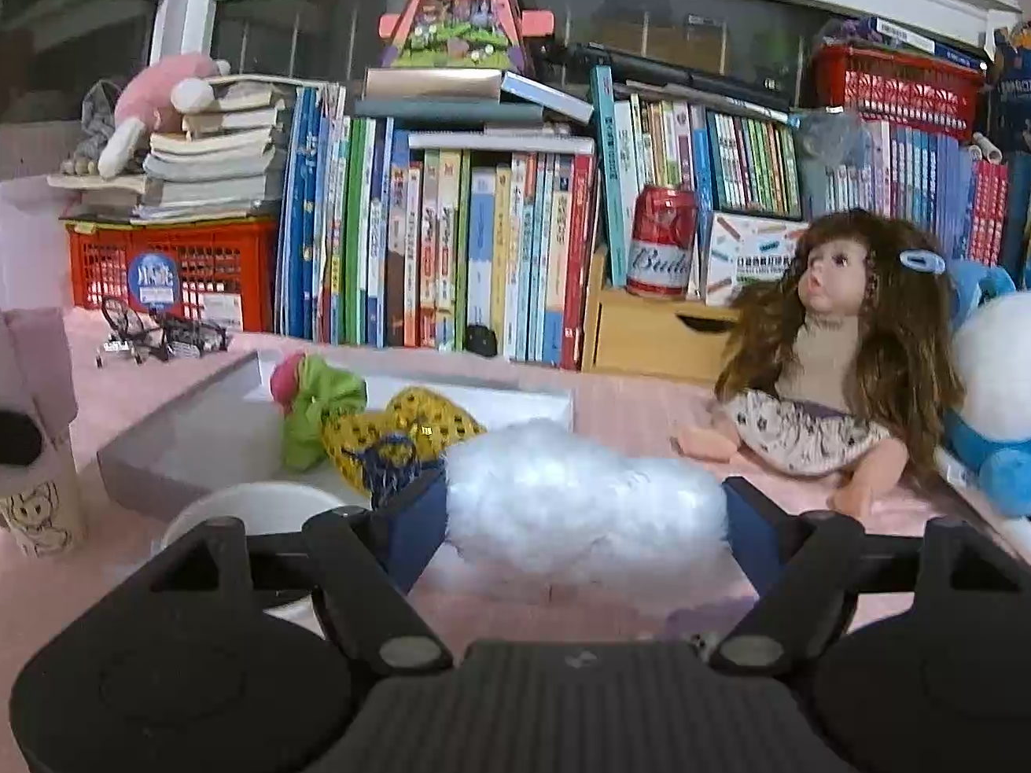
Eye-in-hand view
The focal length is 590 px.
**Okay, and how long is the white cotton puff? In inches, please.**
2.6 inches

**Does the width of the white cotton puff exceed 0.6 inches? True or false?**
true

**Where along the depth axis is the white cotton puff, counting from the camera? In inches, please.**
5.0 inches

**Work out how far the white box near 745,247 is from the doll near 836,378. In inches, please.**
7.8 inches

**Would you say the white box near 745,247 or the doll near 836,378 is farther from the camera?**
the white box

